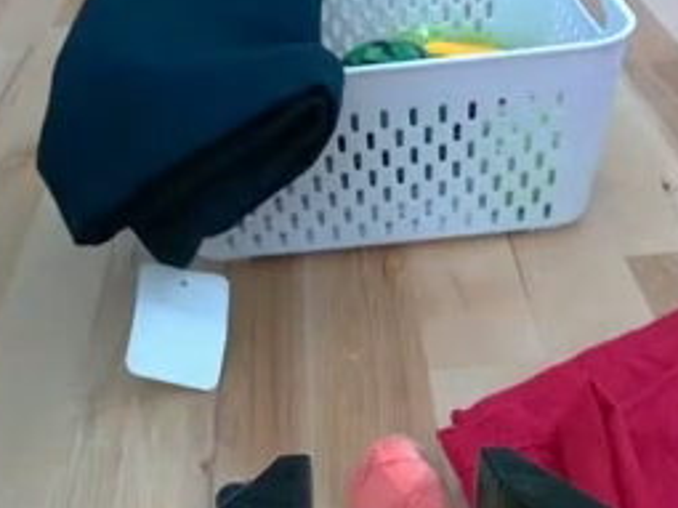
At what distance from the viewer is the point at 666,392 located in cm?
28.2

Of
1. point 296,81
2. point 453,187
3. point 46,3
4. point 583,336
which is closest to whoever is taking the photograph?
point 296,81

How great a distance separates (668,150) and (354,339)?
197mm

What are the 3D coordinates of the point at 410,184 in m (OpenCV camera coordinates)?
(0.028, -0.027, 0.353)

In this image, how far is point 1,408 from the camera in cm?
31.5

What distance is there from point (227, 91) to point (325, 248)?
97 millimetres

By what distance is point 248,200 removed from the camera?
306 mm

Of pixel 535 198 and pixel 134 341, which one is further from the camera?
pixel 535 198

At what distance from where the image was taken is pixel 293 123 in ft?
0.97

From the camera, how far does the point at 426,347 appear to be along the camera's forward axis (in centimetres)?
32.5

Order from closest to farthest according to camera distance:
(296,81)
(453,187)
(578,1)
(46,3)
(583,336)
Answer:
(296,81)
(583,336)
(453,187)
(578,1)
(46,3)

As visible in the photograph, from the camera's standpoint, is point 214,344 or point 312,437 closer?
point 312,437

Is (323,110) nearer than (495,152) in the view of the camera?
Yes

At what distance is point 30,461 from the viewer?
292 mm

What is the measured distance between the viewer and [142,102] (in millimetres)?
311

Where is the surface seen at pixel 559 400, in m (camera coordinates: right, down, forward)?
(0.073, 0.049, 0.287)

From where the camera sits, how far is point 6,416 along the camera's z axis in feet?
1.02

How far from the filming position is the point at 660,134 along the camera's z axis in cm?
43.9

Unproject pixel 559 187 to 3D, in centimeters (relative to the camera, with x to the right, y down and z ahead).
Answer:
(9.0, -2.6, 36.0)

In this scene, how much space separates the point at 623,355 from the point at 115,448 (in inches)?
7.14

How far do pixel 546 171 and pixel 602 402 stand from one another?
0.12 metres

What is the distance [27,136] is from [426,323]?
0.28m

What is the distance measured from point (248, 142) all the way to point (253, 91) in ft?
0.05
